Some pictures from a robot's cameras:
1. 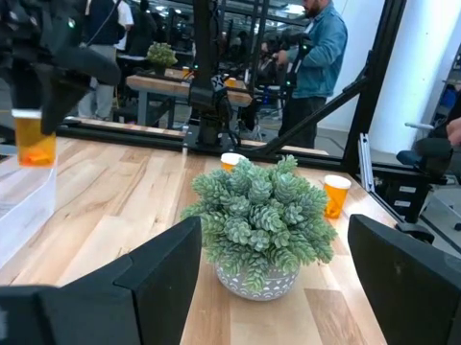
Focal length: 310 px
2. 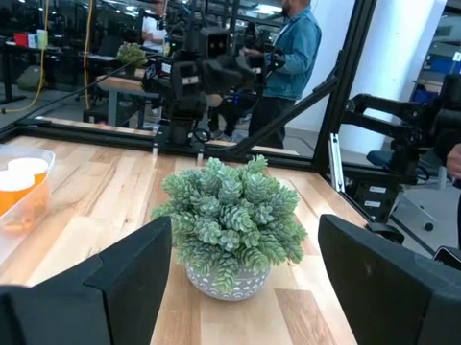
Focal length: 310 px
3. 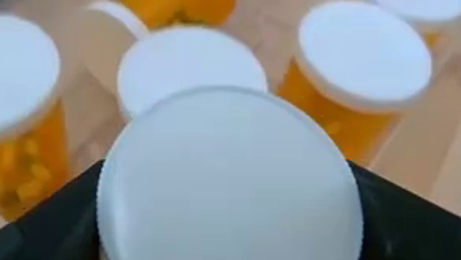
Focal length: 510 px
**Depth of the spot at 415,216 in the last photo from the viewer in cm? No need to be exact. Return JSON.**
{"result_cm": 8}

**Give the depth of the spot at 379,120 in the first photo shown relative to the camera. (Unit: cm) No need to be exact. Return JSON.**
{"result_cm": 326}

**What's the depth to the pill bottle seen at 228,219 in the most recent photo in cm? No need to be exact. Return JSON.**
{"result_cm": 8}

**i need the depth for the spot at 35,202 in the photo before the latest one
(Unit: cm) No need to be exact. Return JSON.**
{"result_cm": 37}

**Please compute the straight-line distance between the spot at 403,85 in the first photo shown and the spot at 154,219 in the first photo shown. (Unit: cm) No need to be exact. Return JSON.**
{"result_cm": 341}

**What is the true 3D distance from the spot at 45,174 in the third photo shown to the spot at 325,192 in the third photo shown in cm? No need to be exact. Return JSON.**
{"result_cm": 10}

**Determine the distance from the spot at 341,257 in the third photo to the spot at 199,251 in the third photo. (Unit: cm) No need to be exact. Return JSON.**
{"result_cm": 2}

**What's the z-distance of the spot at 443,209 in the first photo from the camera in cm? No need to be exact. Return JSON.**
{"result_cm": 244}

